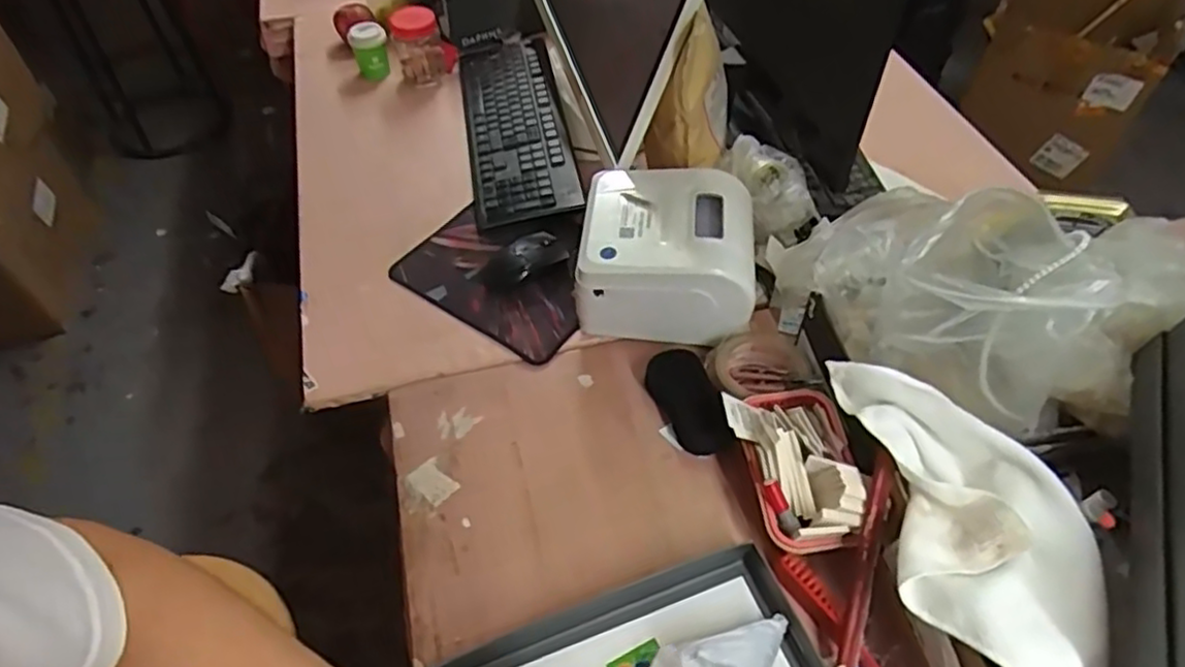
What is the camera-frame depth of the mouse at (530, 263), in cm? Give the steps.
Edge pixels: (482, 282), (561, 242)
Real size across the view ≈ 11.3 cm
Size in the image = √((561 − 482)² + (282 − 242)²) = 89 px
Focal length ≈ 710 px
Distance from the camera = focal length × real size / size in the image = 710 × 11.3 / 89 = 90.1 cm
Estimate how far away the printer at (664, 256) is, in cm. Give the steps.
Edge pixels: (576, 261), (755, 262)
Real size across the view ≈ 20.8 cm
Size in the image = √((755 − 576)² + (262 − 261)²) = 179 px
Distance from the camera = focal length × real size / size in the image = 710 × 20.8 / 179 = 82.5 cm
